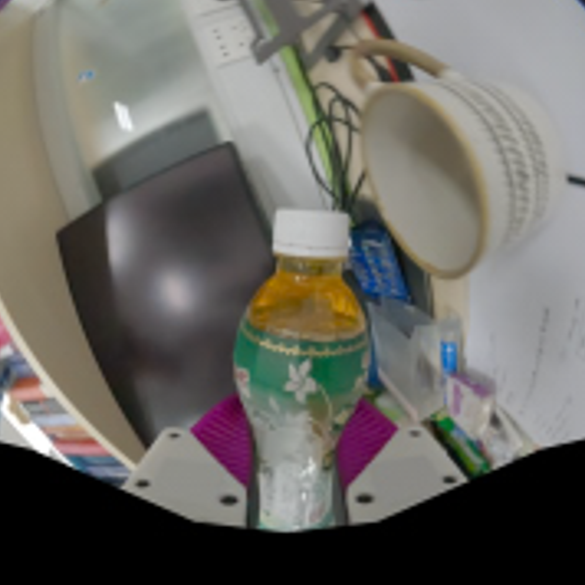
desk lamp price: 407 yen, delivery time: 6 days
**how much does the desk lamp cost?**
the desk lamp costs 407 yen.

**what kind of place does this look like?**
a cluttered desk

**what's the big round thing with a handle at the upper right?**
a mug

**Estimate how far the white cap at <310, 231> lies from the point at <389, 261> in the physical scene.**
My estimate is 25 centimeters.

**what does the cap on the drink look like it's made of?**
it looks like white plastic.

